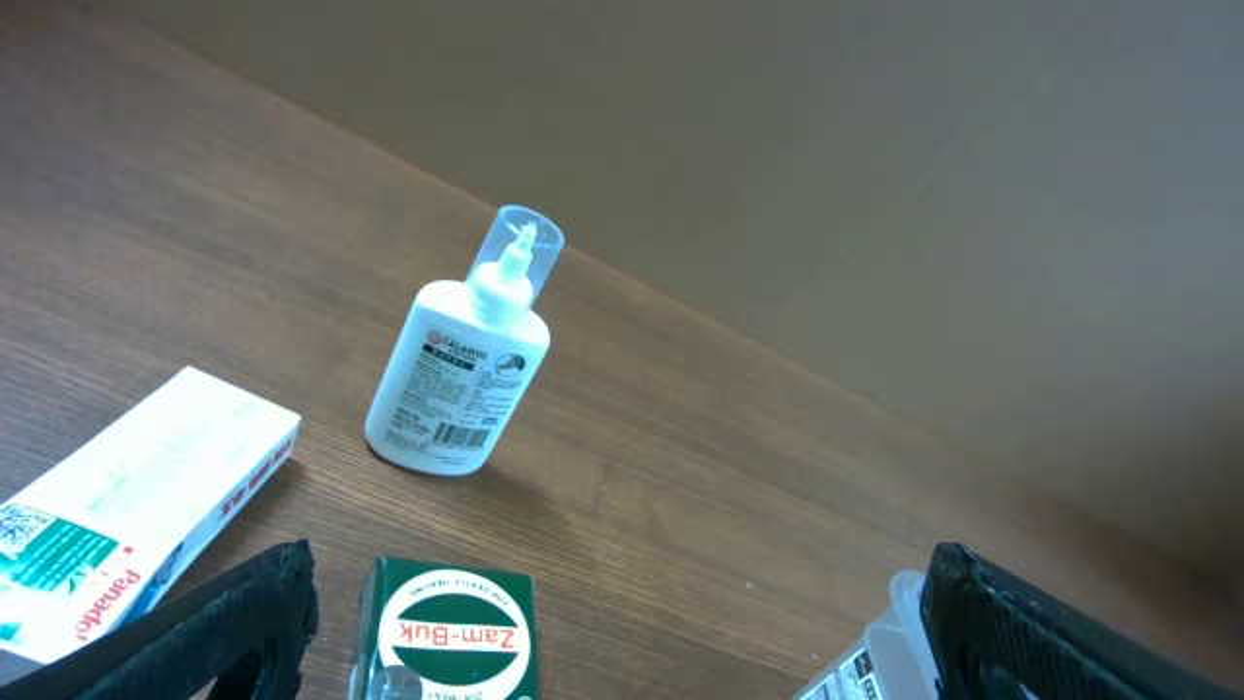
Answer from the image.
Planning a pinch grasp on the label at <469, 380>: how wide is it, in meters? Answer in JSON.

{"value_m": 0.048}

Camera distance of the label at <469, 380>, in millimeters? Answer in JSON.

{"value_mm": 281}

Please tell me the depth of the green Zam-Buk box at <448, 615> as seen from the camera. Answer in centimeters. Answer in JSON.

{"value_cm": 23.5}

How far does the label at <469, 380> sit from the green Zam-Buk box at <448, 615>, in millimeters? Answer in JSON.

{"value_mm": 98}

